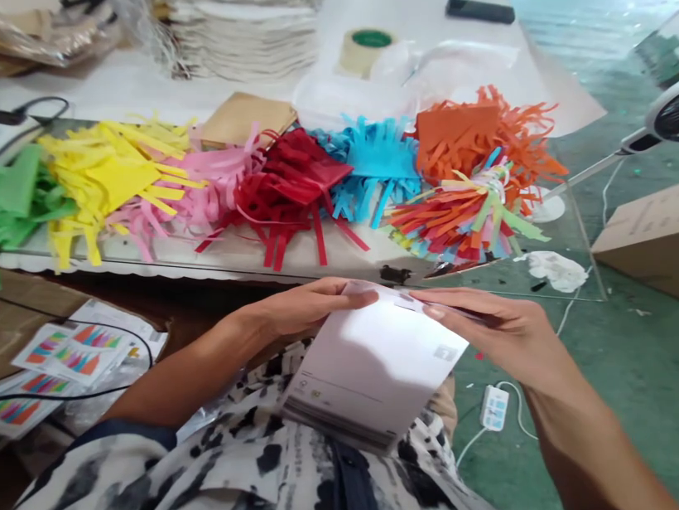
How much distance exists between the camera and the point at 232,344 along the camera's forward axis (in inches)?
10.10

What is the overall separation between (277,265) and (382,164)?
0.26m

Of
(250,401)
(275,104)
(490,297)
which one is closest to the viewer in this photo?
(490,297)

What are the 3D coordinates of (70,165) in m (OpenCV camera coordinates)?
(-0.359, -0.156, 0.324)

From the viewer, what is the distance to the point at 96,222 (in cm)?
33.1

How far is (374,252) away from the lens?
377 millimetres

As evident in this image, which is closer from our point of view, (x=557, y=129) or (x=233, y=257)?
(x=233, y=257)

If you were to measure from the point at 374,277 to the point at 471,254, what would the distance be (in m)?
0.13

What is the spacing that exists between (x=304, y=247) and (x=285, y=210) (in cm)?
7.9

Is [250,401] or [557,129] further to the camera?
[557,129]

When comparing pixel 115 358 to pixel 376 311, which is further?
pixel 115 358

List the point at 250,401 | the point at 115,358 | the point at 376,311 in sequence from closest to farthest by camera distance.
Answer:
the point at 376,311 → the point at 250,401 → the point at 115,358

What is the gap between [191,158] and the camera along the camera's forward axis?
0.39 metres

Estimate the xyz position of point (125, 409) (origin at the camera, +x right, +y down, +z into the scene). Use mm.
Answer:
(-218, 207, 230)

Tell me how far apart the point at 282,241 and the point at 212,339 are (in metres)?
0.18

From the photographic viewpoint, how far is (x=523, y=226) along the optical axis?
0.37 metres

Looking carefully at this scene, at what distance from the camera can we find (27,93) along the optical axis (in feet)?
1.32

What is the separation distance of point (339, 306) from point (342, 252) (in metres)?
0.13

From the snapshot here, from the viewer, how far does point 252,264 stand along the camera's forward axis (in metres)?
0.35

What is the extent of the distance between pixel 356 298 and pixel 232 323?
0.451ft

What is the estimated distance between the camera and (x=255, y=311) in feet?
0.85

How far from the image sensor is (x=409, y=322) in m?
0.29

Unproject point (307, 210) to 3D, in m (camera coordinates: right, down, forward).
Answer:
(-0.049, -0.082, 0.378)
